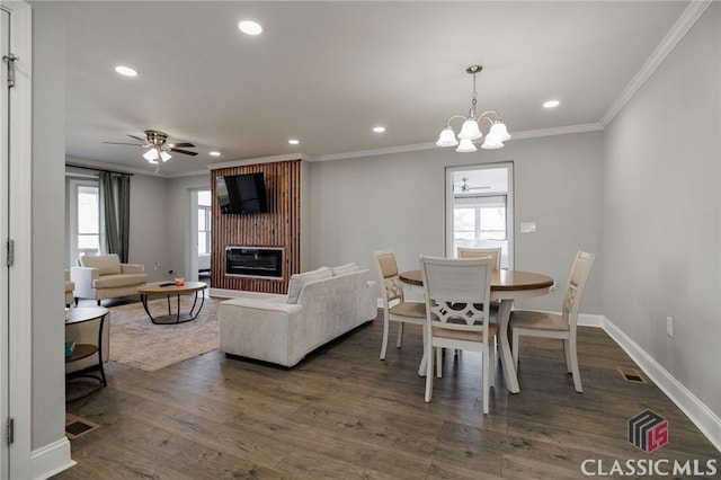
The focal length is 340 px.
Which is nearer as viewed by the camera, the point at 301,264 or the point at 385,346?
the point at 385,346

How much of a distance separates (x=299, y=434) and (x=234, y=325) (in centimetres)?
147

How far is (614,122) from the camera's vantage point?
378cm

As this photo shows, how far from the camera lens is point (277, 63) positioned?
2742 millimetres

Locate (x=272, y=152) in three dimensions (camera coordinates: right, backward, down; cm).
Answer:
(-150, -581, -148)

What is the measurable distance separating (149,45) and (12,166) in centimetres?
141

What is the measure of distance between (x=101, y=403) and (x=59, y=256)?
1243 millimetres

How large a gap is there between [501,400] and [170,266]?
765 cm

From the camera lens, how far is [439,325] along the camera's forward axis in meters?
2.39

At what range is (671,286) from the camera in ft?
7.91

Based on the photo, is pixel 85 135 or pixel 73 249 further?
pixel 73 249

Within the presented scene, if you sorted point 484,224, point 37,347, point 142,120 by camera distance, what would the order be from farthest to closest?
point 484,224, point 142,120, point 37,347

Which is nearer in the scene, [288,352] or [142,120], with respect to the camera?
[288,352]

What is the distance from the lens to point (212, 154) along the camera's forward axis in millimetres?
5922

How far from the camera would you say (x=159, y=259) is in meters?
7.69

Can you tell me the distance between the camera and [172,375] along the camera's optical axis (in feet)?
9.32

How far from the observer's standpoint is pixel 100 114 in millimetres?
3889

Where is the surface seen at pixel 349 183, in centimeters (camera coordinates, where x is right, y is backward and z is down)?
(-18, -584, -97)

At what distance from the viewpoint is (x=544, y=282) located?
2.54 meters

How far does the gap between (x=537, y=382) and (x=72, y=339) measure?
362cm

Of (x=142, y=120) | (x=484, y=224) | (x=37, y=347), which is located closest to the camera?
(x=37, y=347)

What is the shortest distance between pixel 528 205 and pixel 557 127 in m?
1.03

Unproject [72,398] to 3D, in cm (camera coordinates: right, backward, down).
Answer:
(-202, -241, 111)
